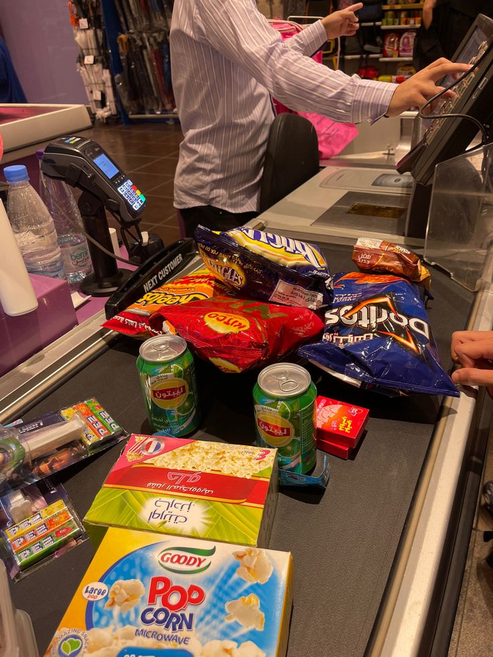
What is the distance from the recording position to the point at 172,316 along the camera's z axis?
0.92 m

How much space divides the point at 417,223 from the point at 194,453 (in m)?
1.11

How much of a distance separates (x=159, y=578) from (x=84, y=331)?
2.40 ft

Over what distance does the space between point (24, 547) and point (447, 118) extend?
1312 mm

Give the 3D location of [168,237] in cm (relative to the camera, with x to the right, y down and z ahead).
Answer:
(-62, -72, 403)

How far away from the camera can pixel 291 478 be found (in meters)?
0.74

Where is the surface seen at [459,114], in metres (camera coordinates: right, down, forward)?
(0.53, -0.53, 1.27)

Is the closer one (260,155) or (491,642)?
(491,642)

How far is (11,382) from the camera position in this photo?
1040mm

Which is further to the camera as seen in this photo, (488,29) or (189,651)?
(488,29)

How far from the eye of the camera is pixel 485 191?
1295 millimetres

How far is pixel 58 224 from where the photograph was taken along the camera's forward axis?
5.07 ft

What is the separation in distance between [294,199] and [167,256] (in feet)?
2.47

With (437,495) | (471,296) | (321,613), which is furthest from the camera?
(471,296)

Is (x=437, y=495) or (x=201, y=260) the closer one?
(x=437, y=495)

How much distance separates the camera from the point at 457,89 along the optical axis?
1.36 meters

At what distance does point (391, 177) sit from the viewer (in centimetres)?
205

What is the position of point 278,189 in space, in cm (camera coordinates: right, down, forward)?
(13, -55, 202)

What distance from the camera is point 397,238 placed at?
1.54 metres

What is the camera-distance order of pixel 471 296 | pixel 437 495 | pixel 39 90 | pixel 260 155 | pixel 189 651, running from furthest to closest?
pixel 39 90
pixel 260 155
pixel 471 296
pixel 437 495
pixel 189 651

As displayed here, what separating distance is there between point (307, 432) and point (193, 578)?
0.25 metres

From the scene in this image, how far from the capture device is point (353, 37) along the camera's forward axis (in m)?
5.53

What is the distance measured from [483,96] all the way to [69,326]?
45.0 inches
